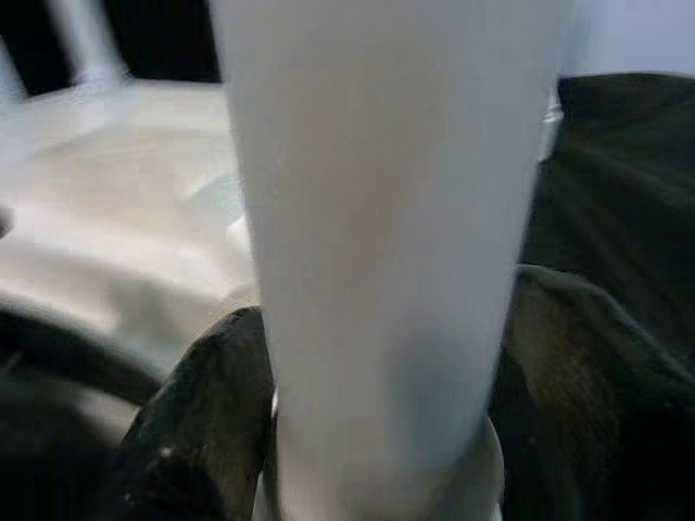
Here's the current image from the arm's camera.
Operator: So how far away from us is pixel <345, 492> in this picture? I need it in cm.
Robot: 6.9 centimetres.
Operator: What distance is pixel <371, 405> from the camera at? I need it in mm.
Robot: The depth is 60 millimetres.
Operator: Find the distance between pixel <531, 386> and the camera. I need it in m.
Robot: Around 0.072 metres.
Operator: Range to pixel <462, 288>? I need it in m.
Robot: Somewhere near 0.057 metres.
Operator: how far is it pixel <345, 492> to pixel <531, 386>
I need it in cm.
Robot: I'd say 3.4 centimetres.
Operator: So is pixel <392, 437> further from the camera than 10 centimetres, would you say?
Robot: no
